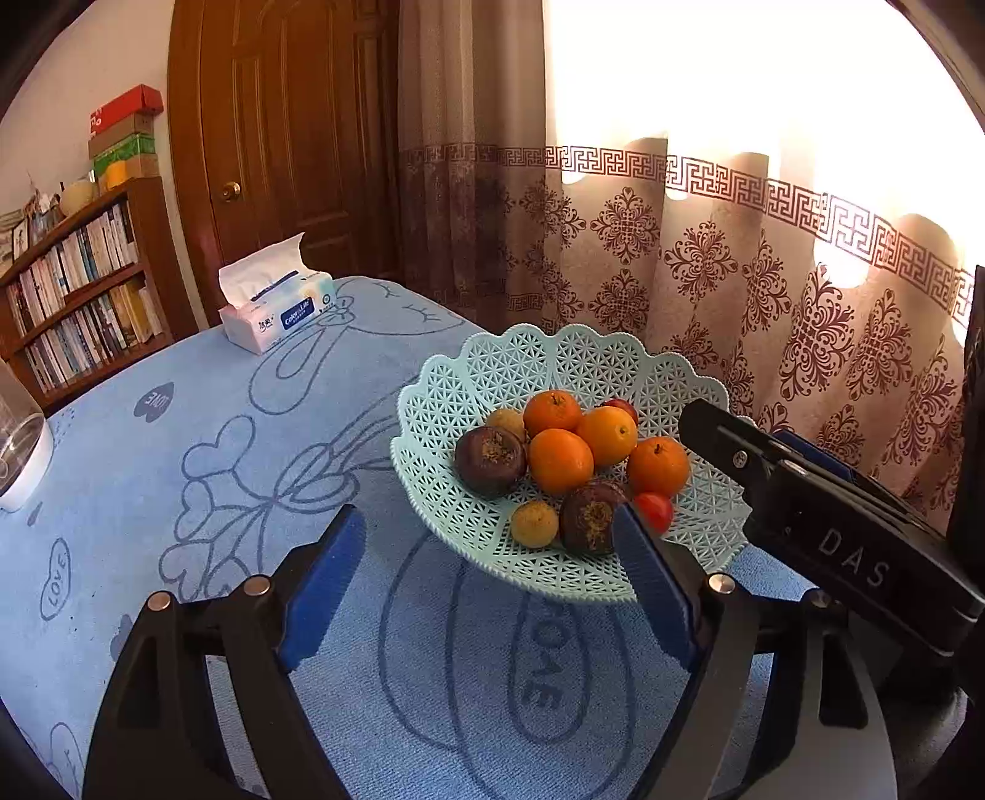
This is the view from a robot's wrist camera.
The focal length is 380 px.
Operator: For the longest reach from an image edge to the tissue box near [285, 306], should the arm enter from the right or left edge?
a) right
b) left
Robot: a
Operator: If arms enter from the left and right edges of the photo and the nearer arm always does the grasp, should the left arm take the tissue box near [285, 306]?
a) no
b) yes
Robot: b
